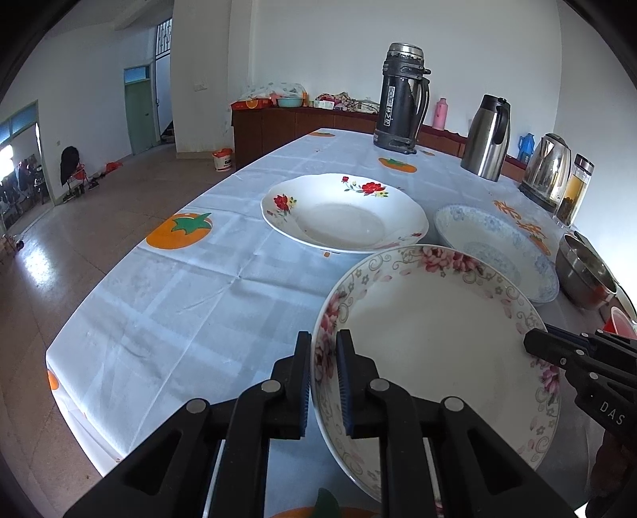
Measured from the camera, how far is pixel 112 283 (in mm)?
180

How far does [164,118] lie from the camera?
394.7 cm

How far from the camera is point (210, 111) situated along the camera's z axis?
259.3 cm

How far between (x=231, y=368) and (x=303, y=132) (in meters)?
2.526

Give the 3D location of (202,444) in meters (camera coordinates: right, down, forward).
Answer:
(-0.034, 0.048, 0.051)

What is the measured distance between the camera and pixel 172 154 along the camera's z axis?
3459 millimetres

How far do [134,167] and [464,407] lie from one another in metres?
4.993

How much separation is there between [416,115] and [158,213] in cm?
225.5

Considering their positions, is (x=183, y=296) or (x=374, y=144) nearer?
(x=183, y=296)

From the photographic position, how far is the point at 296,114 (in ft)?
6.753

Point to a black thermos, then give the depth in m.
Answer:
(402, 98), 0.497 m

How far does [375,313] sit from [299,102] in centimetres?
276.3

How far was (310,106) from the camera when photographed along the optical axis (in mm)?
2153

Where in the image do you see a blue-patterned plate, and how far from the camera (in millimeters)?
[494, 249], 257 millimeters

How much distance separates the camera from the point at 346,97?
2111 millimetres

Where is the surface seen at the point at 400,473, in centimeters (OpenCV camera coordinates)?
(1.8, 4.6, 4.1)

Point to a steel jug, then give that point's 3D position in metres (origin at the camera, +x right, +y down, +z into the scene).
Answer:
[486,138], at (0.460, -0.380, 0.488)

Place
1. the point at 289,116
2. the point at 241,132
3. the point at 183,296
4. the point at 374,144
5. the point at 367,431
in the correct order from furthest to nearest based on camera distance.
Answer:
the point at 241,132, the point at 289,116, the point at 374,144, the point at 183,296, the point at 367,431

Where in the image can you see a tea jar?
(575, 189)

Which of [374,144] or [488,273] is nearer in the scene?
[488,273]

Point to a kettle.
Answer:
(548, 171)

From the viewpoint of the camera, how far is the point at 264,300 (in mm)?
184
